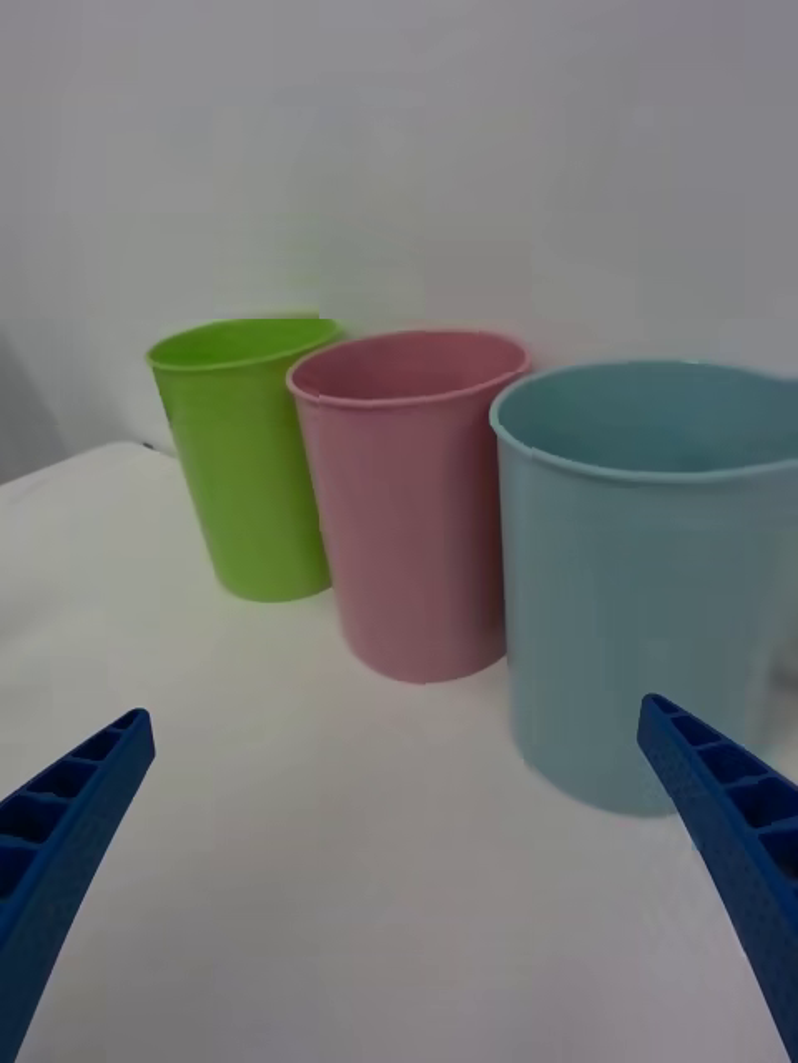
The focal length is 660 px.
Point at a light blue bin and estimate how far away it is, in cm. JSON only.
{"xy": [630, 533], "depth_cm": 27.9}
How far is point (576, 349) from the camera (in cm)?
45.6
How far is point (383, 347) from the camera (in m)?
0.507
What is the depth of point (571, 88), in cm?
38.8
